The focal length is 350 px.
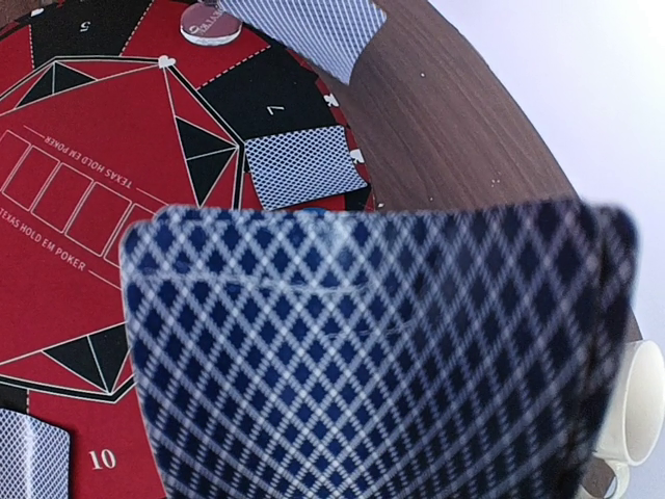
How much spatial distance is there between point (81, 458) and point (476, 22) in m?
0.618

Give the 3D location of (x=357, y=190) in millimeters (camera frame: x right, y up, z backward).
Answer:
(16, 44, -279)

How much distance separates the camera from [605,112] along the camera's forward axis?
1.067 feet

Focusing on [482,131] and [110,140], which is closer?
[110,140]

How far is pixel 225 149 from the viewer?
0.254m

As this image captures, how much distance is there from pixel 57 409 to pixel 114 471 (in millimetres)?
57

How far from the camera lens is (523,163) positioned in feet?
1.232

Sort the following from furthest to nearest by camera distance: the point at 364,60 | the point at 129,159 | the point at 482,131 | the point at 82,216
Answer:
the point at 482,131 → the point at 364,60 → the point at 129,159 → the point at 82,216

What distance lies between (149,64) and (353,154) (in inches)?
7.82

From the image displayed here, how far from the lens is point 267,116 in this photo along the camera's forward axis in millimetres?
273

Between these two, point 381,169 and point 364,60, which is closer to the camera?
point 381,169

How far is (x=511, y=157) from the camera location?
0.370 meters

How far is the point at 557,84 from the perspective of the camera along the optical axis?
0.357 m

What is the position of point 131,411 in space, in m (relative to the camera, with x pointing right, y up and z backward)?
(-0.135, -0.107, -0.187)

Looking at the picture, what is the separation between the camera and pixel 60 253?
7.62 inches

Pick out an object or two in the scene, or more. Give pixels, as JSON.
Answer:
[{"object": "deck", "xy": [374, 352]}]

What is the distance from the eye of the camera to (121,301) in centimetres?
20.3

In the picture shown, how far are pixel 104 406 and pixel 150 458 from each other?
45 mm
